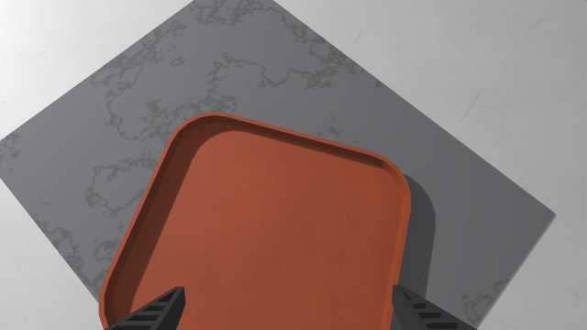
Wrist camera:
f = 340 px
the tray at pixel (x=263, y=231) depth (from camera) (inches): 10
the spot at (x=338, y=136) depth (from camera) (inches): 12
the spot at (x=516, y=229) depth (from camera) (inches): 10
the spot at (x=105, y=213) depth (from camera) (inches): 11
